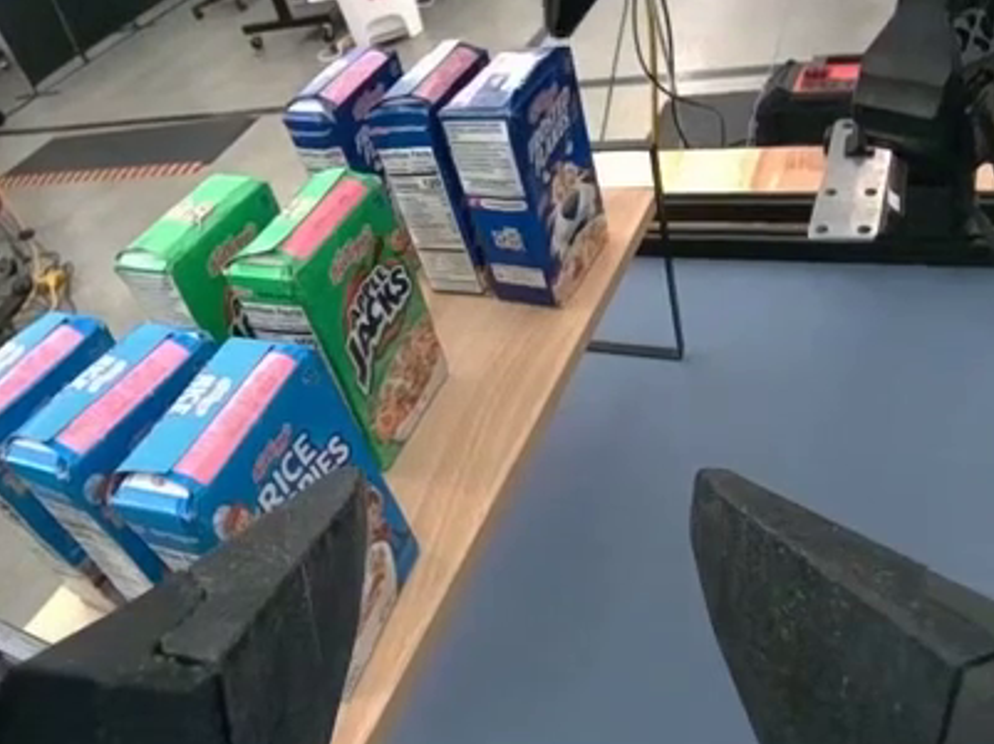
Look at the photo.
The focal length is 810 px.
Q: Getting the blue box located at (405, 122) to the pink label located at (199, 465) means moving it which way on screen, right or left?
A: left
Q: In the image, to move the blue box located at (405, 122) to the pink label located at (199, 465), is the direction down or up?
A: down
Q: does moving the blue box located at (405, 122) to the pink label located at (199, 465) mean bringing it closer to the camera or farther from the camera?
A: closer
